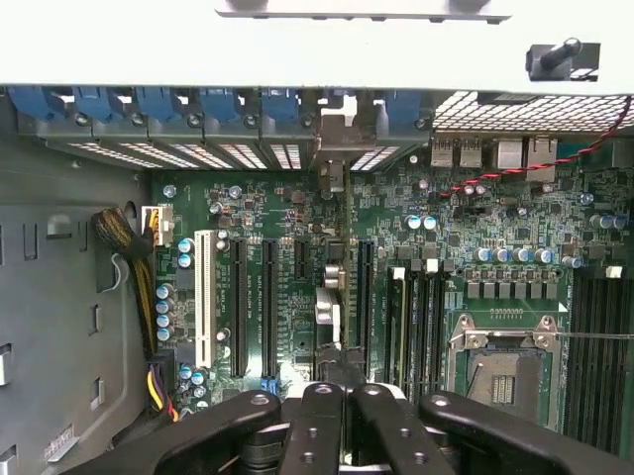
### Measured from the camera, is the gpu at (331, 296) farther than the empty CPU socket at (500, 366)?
Nope

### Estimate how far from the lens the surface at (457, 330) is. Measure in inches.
Looks like 10 inches.

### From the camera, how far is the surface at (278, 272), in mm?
253 millimeters.

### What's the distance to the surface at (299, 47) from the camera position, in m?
About 0.10 meters from the camera.

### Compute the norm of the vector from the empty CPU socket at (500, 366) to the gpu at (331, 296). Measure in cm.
approx 14 centimeters

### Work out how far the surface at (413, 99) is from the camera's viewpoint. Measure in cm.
About 12 centimeters from the camera.

